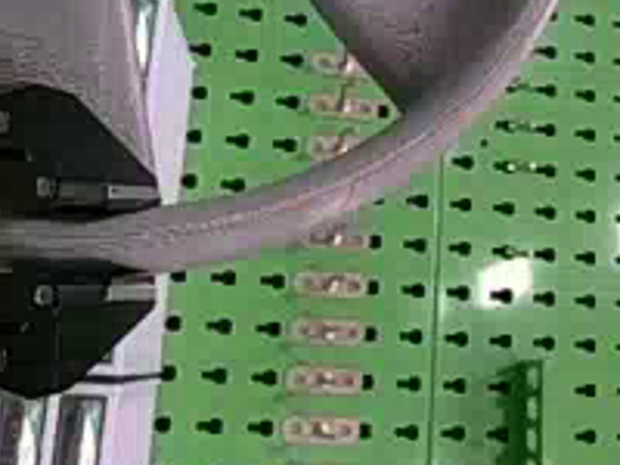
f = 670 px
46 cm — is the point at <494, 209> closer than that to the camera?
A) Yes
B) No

B)

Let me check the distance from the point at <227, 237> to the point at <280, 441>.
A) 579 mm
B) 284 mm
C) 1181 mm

A)

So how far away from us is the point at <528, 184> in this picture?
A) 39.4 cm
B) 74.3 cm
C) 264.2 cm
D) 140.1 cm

B)

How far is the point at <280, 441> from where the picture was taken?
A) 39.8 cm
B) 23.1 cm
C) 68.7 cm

C)

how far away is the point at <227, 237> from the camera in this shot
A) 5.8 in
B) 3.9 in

A)

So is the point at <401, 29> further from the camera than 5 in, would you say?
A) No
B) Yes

B)

